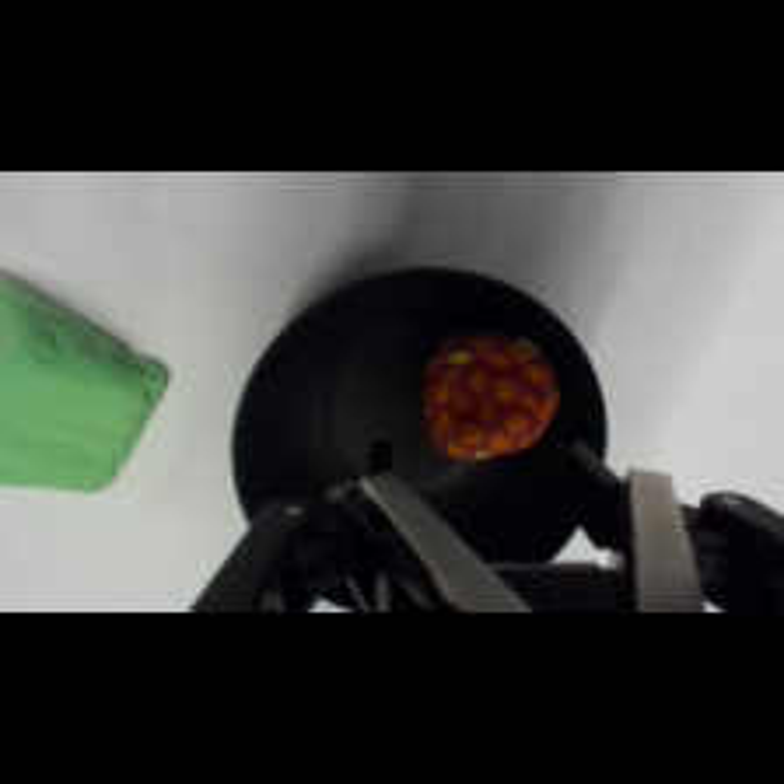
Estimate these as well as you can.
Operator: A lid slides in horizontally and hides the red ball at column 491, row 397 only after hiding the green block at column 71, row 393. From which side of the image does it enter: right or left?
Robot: Left.
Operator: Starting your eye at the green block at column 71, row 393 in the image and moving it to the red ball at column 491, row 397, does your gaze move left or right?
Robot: Right.
